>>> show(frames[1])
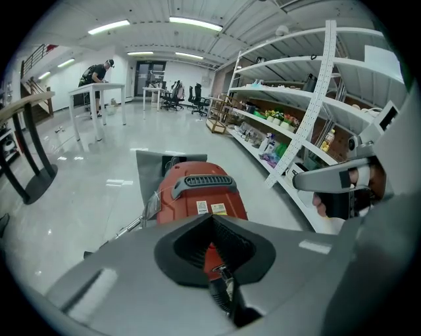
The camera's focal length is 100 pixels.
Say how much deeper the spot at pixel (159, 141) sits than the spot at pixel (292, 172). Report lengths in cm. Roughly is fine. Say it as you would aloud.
fifty centimetres
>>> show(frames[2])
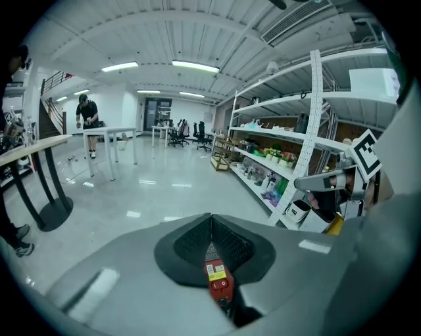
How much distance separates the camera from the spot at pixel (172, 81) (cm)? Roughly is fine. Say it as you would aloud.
three hundred thirty-nine centimetres
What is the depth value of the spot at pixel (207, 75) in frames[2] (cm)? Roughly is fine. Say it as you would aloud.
two hundred eighty-one centimetres
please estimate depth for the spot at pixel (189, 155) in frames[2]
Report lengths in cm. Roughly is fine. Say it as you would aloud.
three hundred five centimetres
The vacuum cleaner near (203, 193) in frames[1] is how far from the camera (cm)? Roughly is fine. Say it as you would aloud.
twenty-one centimetres
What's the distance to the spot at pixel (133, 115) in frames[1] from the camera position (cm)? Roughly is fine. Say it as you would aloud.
two hundred nine centimetres
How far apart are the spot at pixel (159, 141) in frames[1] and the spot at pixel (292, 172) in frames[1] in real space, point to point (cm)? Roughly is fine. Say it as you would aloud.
one hundred fifty-five centimetres
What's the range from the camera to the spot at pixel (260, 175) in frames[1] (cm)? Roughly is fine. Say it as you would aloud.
one hundred twelve centimetres
